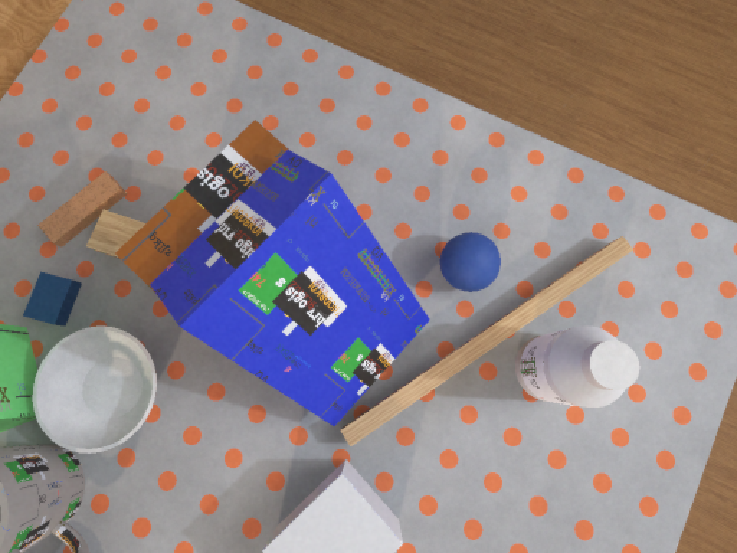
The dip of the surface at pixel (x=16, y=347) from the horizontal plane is 90°.
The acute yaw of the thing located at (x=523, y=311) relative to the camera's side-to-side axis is 34°.
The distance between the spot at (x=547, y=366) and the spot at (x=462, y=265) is 9.7 centimetres.
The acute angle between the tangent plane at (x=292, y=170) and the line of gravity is 57°.
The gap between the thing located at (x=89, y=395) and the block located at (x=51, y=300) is 2.6 centimetres.
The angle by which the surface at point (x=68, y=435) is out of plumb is 27°.
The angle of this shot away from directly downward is 12°.
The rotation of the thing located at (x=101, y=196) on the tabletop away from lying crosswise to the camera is 43°.
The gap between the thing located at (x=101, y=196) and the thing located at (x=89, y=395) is 8.8 centimetres.
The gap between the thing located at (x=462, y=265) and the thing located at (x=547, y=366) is 5.6 centimetres.
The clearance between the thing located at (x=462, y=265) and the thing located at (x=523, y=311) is 2.8 centimetres.
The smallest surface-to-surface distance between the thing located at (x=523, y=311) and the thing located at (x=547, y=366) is 1.4 centimetres.
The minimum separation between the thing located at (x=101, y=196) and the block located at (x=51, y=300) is 2.6 centimetres.
